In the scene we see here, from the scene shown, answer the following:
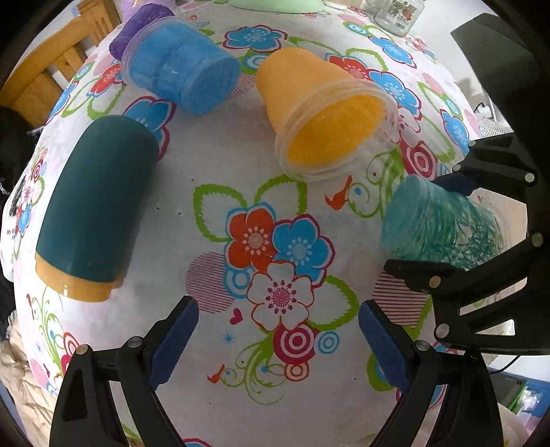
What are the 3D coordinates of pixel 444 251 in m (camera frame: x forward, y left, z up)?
(0.091, -0.094, -0.007)

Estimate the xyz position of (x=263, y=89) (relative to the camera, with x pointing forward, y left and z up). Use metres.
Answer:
(0.111, 0.009, 0.096)

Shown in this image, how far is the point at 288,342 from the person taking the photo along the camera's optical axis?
12.4 cm

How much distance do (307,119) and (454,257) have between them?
0.11 meters

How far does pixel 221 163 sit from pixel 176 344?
0.379ft

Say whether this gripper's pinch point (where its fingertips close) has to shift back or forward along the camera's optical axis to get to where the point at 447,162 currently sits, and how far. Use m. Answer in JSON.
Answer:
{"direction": "forward", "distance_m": 0.030}

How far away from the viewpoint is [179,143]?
13.5 cm

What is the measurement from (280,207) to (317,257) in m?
0.04

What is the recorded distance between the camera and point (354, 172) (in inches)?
5.70

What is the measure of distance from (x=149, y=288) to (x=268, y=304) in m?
0.08

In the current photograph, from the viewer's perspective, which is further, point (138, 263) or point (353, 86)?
point (138, 263)

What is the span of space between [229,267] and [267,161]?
0.249 ft

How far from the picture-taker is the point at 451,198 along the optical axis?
9.1 centimetres

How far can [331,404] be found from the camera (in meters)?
0.12

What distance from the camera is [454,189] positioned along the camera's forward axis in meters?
0.10

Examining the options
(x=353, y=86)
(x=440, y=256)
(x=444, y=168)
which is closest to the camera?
(x=353, y=86)

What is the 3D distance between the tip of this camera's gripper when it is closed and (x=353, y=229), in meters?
0.07

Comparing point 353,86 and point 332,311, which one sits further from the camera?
point 332,311

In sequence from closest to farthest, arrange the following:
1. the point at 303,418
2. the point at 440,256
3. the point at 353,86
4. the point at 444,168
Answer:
the point at 353,86 → the point at 440,256 → the point at 303,418 → the point at 444,168

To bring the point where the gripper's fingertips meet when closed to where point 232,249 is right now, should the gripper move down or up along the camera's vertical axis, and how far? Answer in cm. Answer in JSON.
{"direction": "up", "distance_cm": 2.9}

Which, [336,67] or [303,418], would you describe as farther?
[303,418]

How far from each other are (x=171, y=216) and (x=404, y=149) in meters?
0.20

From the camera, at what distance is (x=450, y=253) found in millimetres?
90

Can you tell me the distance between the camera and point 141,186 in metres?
0.11

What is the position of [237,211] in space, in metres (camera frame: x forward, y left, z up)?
(0.132, 0.025, 0.018)

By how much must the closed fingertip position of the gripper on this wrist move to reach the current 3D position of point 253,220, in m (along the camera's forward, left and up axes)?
(0.002, 0.015, 0.047)

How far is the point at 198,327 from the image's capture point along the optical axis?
0.12 m
